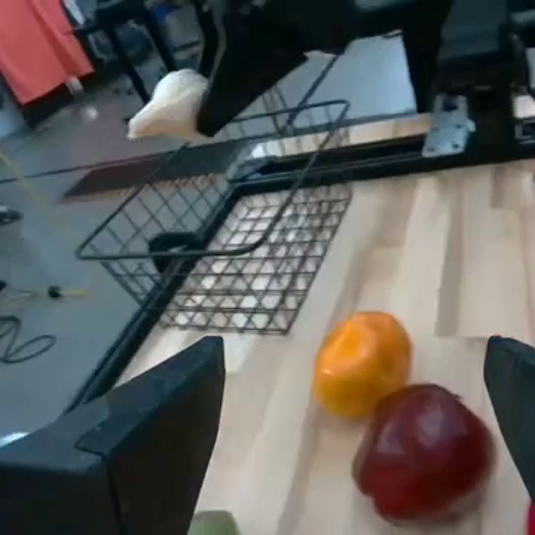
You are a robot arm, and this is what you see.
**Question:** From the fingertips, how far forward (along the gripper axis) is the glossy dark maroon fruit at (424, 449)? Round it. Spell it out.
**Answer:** five inches

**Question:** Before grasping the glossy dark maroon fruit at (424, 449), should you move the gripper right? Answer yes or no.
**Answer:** yes

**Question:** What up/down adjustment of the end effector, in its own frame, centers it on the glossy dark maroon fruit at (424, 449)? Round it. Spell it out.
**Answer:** down: five inches

